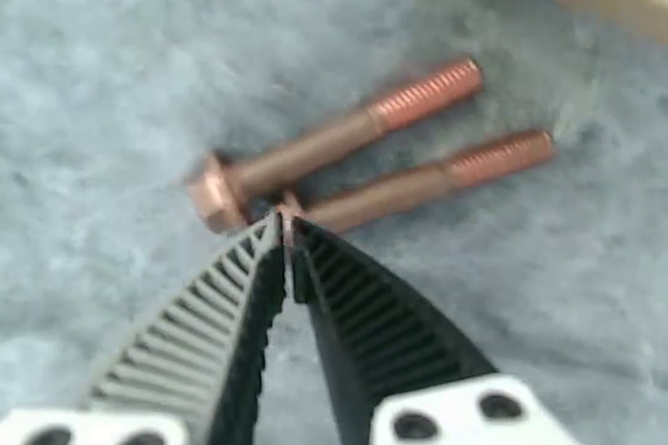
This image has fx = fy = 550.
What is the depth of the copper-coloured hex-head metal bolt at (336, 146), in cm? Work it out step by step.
Real size ~ 7.3 cm
Edges: (195, 202), (475, 93)
Apparent size = sqrt((475 - 195)**2 + (202 - 93)**2) = 300 px
Depth = focal length * real size / apparent size = 550 * 7.3 / 300 = 13.4 cm
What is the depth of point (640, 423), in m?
0.156
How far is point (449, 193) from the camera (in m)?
0.135
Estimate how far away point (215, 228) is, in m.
0.130
